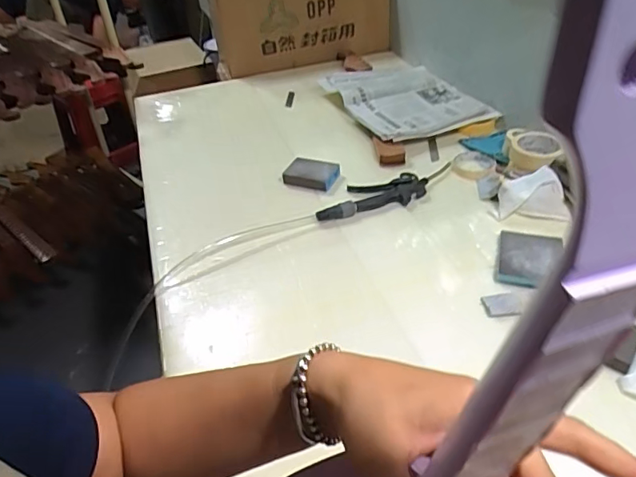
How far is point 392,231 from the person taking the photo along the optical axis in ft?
2.971

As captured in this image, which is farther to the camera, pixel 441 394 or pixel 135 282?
pixel 135 282

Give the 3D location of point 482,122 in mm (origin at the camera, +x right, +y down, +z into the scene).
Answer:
(359, -255, 1097)

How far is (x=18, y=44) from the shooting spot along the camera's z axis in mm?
2081

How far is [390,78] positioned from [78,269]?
4.760 ft

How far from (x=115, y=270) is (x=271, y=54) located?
1061 millimetres

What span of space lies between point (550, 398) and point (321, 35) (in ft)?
5.064

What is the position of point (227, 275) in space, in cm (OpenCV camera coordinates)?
(-14.9, 6.1, 83.7)

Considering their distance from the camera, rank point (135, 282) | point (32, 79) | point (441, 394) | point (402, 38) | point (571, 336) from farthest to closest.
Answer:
point (135, 282) > point (32, 79) > point (402, 38) > point (441, 394) > point (571, 336)

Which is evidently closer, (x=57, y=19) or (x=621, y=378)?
(x=621, y=378)

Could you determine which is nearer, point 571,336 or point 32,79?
point 571,336

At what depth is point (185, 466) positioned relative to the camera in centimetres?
32.5

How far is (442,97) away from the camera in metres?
1.212

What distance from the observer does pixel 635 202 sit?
0.386ft

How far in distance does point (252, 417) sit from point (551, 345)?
0.212 m

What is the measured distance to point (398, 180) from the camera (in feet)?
3.244

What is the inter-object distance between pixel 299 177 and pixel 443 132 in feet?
1.119

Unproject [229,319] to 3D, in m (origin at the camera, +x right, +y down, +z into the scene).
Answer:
(-0.141, 0.129, 0.805)

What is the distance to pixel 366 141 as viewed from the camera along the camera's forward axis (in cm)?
117.2

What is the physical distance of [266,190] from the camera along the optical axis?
105.9 centimetres

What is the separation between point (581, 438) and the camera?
0.746ft

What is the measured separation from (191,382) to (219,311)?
0.466 metres

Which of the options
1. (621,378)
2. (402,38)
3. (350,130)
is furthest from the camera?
(402,38)
